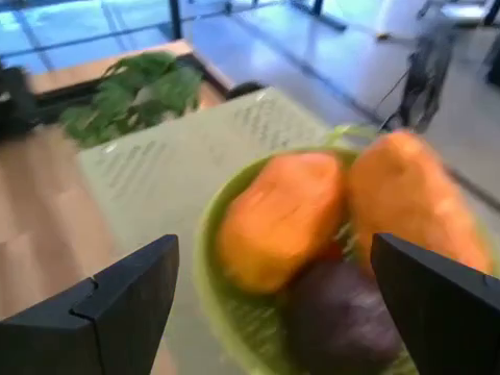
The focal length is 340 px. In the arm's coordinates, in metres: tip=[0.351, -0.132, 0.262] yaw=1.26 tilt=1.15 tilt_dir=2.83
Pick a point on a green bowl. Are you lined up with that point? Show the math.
Green bowl: at (241, 314)
Where the gripper would land, going straight down: (272, 341)
Gap right in the picture ≈ -0.016 m
Gap up in the picture ≈ 0.011 m
Picture right, in the arm's axes = (cos(yaw), sin(yaw)) = (cos(1.26), sin(1.26)) = (0.306, 0.952)
Picture up, in the arm's axes = (-sin(yaw), cos(yaw)) = (-0.952, 0.306)
Move = gap right · picture right + gap up · picture up = -0.016 · (0.306, 0.952) + 0.011 · (-0.952, 0.306) = (-0.015, -0.012) m
New position = tip + move = (0.351, -0.132) + (-0.015, -0.012) = (0.336, -0.144) m
Distance to move = √((-0.015)² + (-0.012)²) = 0.019 m
Lined up (within 0.02 m)? 0.019 < 0.02, so yes
